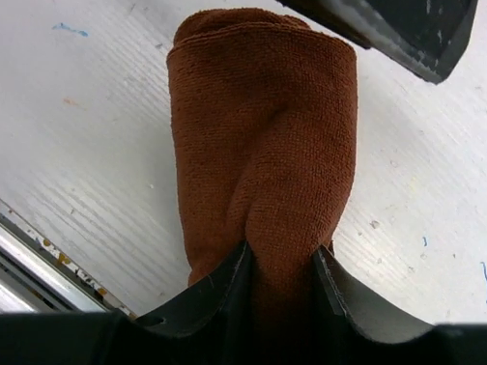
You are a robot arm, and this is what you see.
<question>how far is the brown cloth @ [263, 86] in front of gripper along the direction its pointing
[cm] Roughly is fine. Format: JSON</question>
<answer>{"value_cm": 4}</answer>
